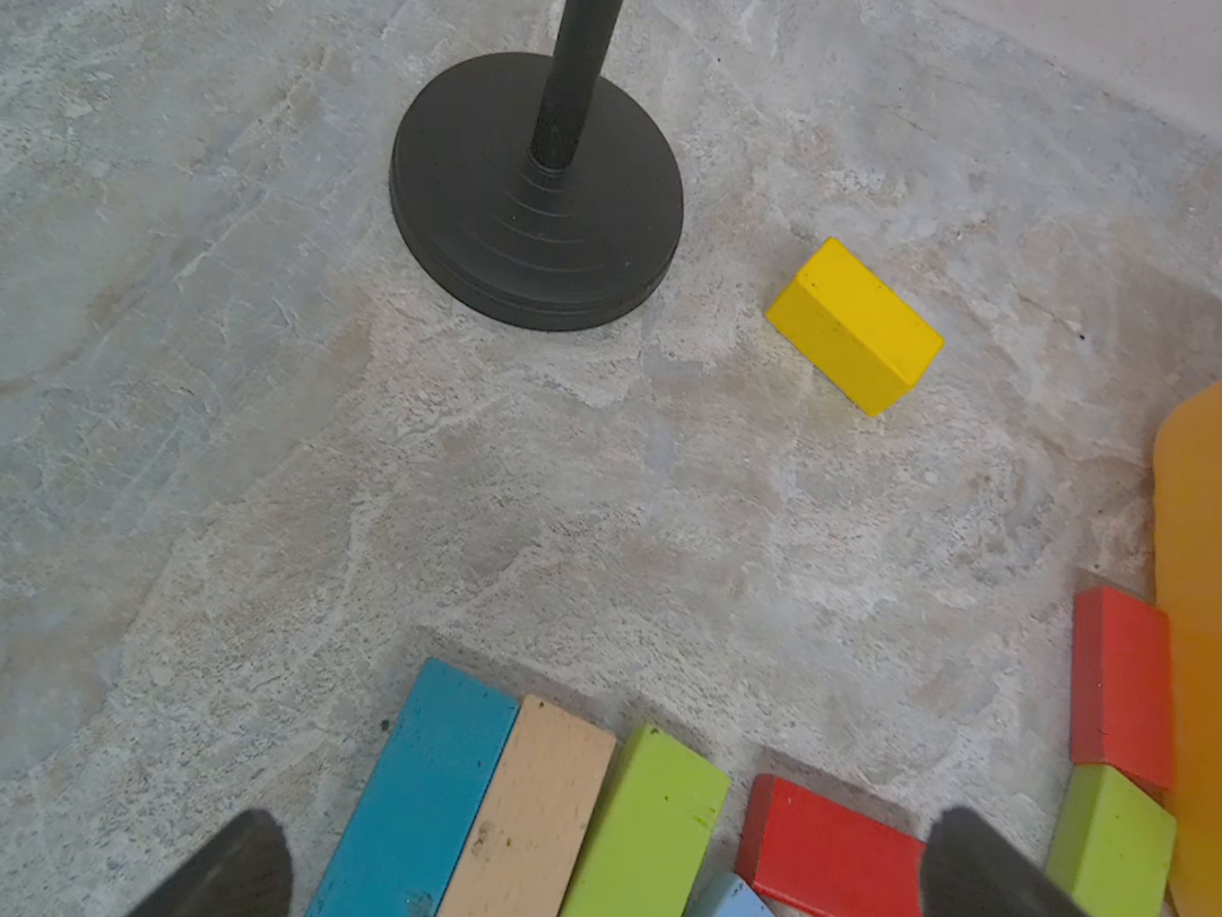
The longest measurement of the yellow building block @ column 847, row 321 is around 5.6 centimeters.
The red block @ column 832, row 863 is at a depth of 21.3 centimeters.
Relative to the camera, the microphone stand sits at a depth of 26.8 centimeters.
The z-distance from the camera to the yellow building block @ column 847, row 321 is 27.2 centimeters.
